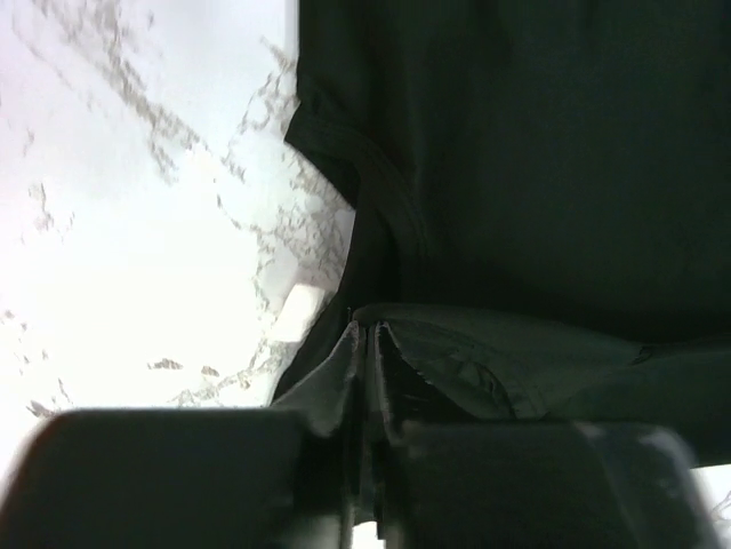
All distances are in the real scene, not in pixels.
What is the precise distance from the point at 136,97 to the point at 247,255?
76 mm

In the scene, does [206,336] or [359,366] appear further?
[206,336]

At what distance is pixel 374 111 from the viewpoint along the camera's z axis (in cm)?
18.7

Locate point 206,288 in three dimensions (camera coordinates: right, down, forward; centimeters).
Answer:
(-7.6, 0.6, 20.6)

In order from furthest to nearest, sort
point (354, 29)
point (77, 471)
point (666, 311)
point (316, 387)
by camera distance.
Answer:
point (666, 311) → point (354, 29) → point (316, 387) → point (77, 471)

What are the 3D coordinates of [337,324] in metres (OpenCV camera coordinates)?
(-0.016, 0.022, 0.212)

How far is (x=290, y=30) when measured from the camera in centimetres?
17.5

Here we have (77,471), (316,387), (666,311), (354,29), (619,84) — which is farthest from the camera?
(666,311)

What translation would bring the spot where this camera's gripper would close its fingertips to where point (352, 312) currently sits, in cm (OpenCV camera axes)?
(-0.7, -0.2, 5.9)

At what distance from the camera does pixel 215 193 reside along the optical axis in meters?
0.19

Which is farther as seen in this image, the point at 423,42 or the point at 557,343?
the point at 557,343

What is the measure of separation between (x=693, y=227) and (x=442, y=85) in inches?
5.65

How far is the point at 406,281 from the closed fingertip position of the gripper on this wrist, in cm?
6.4

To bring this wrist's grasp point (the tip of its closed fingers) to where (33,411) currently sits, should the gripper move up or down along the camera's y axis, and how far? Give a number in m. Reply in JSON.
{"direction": "down", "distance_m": 0.046}

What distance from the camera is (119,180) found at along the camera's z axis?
0.604 ft

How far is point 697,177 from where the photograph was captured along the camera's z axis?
0.693 feet

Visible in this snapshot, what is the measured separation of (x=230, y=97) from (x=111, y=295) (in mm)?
103

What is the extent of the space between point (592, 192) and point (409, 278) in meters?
0.10

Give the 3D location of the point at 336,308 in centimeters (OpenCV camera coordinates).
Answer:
(-1.7, 1.5, 21.1)

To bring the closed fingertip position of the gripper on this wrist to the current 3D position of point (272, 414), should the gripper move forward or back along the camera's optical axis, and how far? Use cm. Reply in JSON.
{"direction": "back", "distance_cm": 11.5}

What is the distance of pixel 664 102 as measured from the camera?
0.20 m

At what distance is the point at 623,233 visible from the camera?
0.22 meters

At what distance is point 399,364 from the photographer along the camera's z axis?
0.11 meters

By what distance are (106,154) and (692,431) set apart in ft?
1.10

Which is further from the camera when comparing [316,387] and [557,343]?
[557,343]

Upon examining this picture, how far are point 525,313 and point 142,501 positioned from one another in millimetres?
215

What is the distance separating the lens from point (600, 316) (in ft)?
0.75
